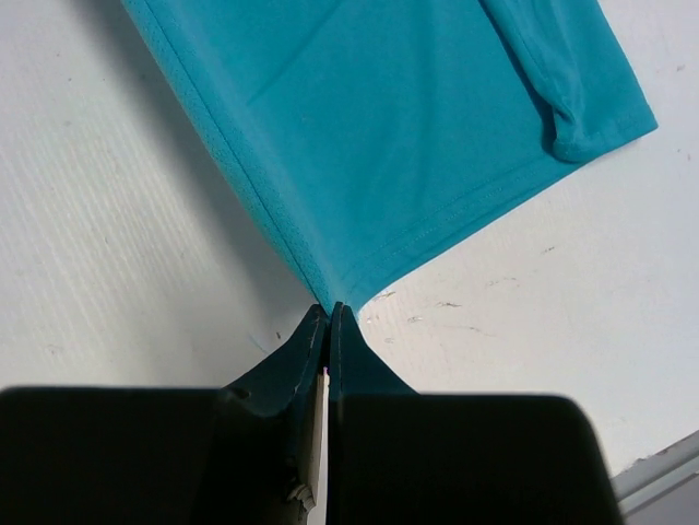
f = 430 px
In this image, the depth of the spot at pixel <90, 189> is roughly 23.4 cm.
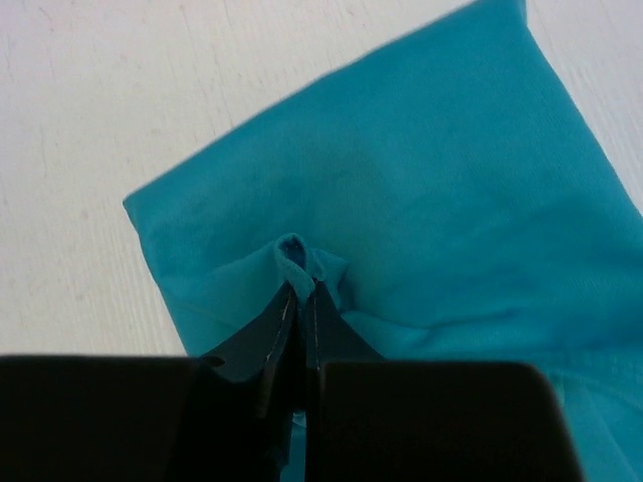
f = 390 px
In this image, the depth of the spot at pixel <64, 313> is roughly 19.3 cm.
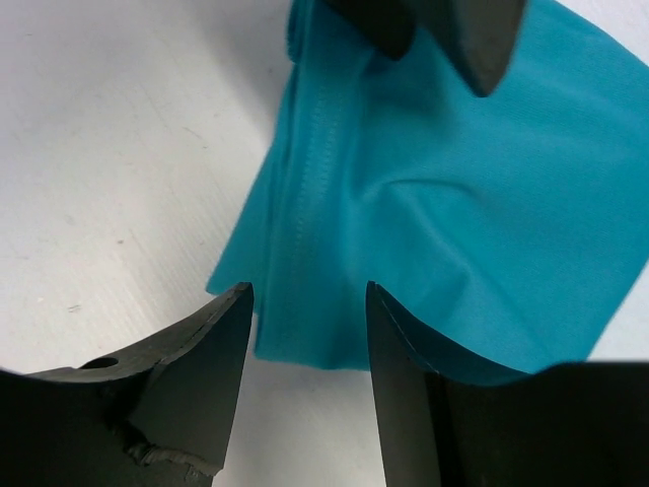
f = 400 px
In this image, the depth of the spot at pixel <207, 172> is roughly 21.6 cm.
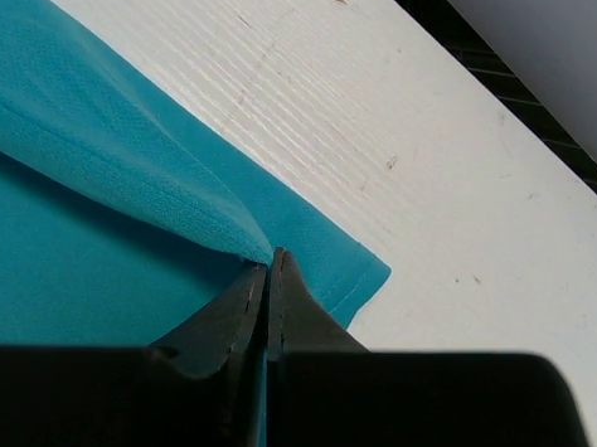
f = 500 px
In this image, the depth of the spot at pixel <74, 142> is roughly 15.6 cm.
